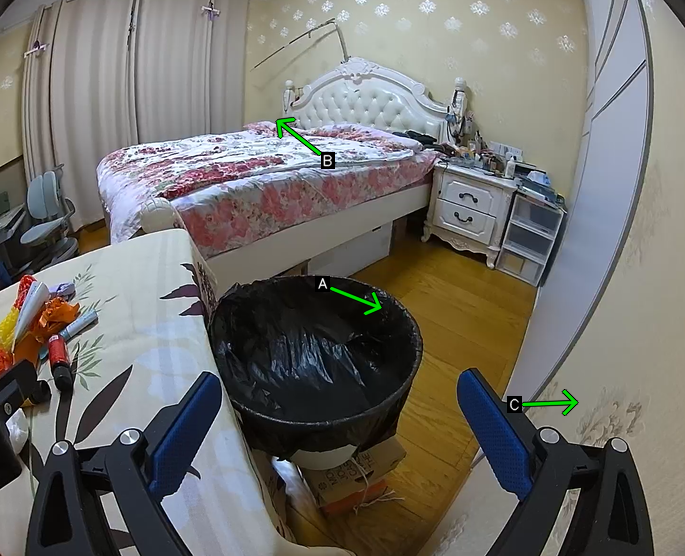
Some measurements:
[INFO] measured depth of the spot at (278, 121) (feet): 9.5
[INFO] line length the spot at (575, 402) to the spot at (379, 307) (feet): 1.0
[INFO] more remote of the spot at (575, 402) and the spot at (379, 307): spot at (379, 307)
